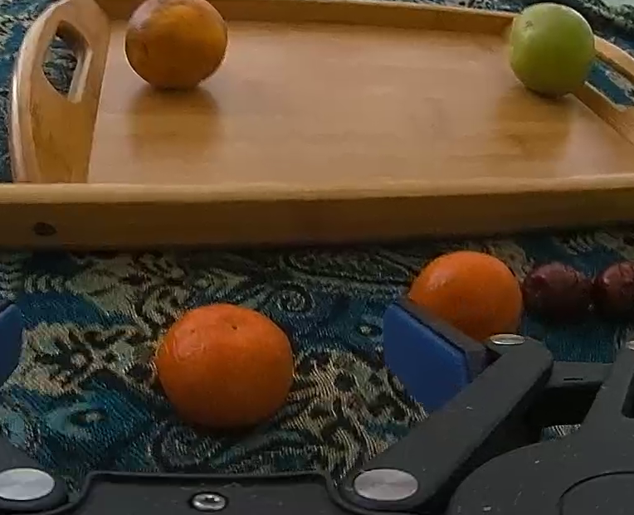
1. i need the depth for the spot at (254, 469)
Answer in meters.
0.149 m
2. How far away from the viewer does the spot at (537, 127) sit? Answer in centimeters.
32.4 cm
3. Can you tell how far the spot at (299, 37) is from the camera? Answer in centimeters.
38.2 cm
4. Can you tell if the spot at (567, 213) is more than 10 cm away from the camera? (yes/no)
yes
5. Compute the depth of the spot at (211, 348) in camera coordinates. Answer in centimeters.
15.2 cm
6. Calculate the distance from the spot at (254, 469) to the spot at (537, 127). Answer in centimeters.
25.3 cm
